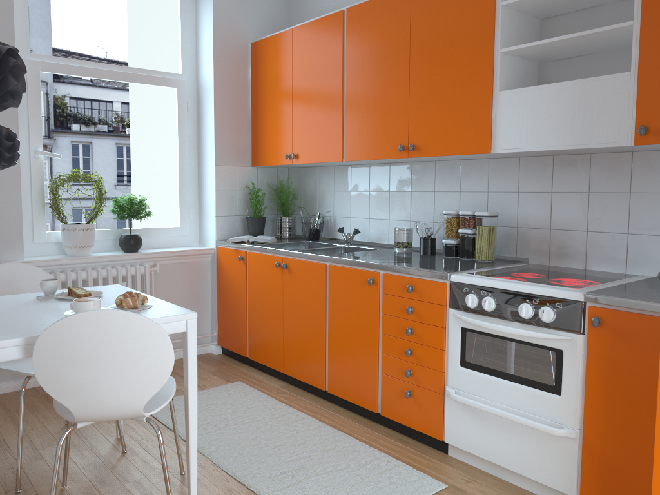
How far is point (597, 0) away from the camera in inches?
102

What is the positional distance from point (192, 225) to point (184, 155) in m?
0.53

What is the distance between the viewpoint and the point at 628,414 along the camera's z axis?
2.00 meters

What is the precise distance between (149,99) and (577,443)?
3420 mm

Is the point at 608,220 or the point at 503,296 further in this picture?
the point at 608,220

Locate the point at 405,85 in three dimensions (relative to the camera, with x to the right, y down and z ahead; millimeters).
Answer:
(505, -853, 3130)

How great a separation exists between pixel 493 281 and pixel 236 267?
6.79 ft

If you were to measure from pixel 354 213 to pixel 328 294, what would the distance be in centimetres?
95

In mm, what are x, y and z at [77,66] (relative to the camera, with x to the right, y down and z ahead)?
(-1553, -1152, 3771)

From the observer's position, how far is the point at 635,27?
222 cm

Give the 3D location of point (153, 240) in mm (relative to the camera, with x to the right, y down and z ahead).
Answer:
(-1179, -3, 4213)

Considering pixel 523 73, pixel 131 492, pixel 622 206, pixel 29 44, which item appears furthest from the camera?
pixel 29 44

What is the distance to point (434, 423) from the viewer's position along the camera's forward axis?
106 inches

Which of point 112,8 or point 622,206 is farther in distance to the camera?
point 112,8

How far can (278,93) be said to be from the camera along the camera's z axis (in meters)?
4.05

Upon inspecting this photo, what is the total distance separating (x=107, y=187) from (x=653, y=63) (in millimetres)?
3273

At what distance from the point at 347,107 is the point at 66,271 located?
79.5 inches

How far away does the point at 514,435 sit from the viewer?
2363mm

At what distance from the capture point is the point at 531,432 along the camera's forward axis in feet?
7.55

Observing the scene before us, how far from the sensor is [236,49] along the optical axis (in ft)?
13.9

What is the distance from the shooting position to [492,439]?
2448mm

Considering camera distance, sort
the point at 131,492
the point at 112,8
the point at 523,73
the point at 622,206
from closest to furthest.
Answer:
the point at 131,492, the point at 622,206, the point at 523,73, the point at 112,8

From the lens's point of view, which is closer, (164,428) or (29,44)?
(164,428)
